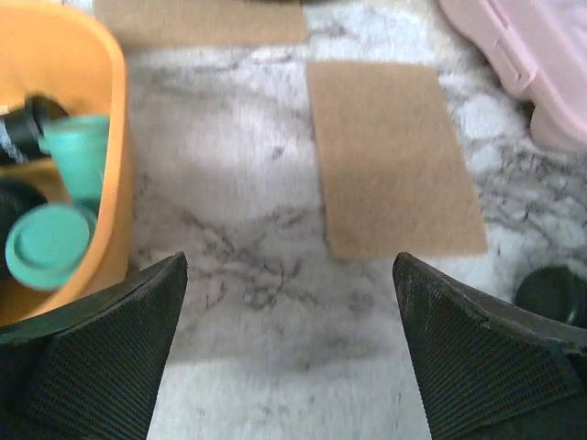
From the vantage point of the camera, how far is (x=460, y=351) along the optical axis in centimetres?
9.0

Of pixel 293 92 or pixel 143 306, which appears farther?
pixel 293 92

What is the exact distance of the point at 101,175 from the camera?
169 millimetres

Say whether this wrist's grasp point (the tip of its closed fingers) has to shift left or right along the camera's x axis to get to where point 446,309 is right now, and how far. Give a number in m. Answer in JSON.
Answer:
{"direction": "right", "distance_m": 0.047}

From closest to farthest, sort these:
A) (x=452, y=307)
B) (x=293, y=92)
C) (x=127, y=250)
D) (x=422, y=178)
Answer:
(x=452, y=307) → (x=127, y=250) → (x=422, y=178) → (x=293, y=92)

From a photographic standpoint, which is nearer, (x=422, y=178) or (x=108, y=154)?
(x=108, y=154)

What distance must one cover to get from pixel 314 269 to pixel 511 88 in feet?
0.626

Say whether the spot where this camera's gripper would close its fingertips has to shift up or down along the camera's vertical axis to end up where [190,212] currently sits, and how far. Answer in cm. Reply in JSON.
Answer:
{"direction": "up", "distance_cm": 2.4}

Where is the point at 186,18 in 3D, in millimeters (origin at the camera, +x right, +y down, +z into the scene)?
(-78, -146, 256)

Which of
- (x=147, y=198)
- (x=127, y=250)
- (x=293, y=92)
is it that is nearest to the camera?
(x=127, y=250)

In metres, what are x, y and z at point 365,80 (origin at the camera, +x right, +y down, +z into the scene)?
(0.050, -0.102, 0.257)

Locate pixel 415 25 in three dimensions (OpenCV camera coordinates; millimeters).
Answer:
(101, -165, 299)

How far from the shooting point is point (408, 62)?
27.8 centimetres

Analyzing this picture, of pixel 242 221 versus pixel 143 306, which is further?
pixel 242 221

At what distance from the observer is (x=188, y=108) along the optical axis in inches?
9.26

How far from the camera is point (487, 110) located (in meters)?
0.270

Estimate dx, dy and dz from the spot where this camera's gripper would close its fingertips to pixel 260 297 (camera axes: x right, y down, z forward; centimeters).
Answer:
(-1.3, 2.2, 4.4)

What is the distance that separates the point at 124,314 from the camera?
9.6cm

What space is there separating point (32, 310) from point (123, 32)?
0.618 ft

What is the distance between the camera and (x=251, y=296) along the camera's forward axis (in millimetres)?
192

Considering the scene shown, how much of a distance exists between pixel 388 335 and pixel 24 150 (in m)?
0.211

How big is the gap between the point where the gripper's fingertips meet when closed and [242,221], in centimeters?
6.7

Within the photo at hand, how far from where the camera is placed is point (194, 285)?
19.1 centimetres

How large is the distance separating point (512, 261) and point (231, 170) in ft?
0.598

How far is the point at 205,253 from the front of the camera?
0.198 meters

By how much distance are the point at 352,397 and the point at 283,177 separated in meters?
0.129

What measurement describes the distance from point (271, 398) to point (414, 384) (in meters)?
0.074
